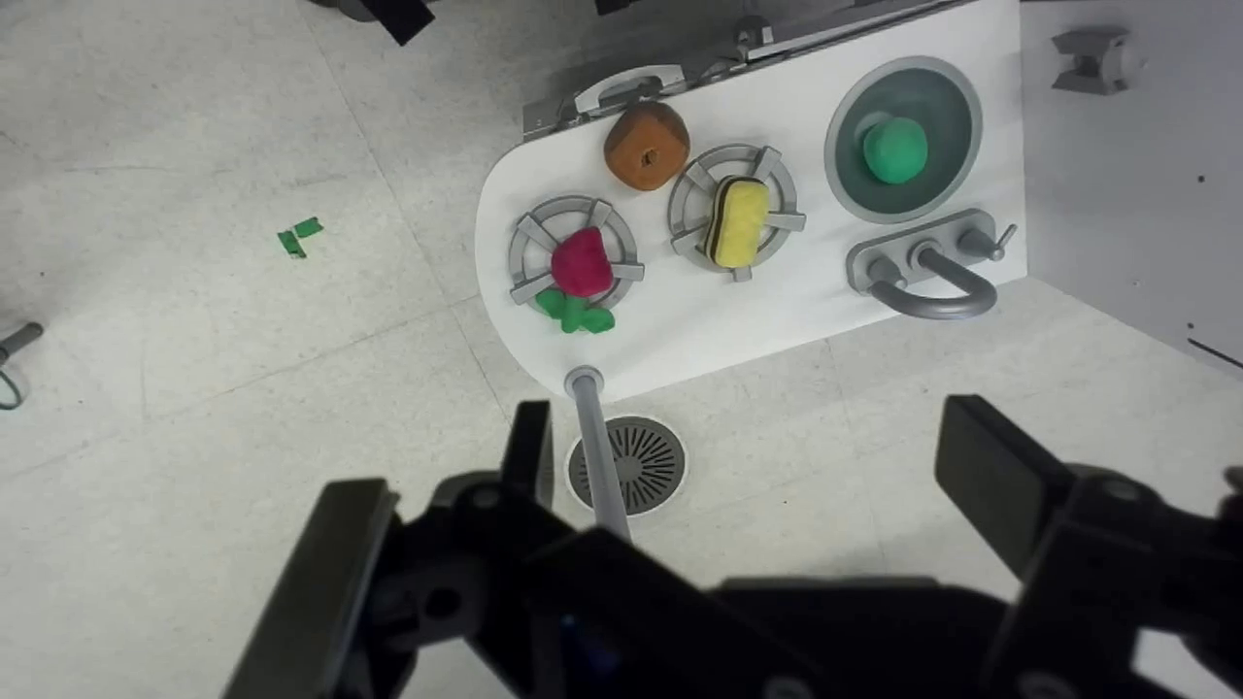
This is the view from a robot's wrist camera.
The green ball is approximately 6.4cm in width.
Measured point to point, the sink at pixel column 949, row 127 and the green ball at pixel column 894, row 149 are 6.3cm apart.
In camera coordinates, the green ball has a depth of 71.4cm.
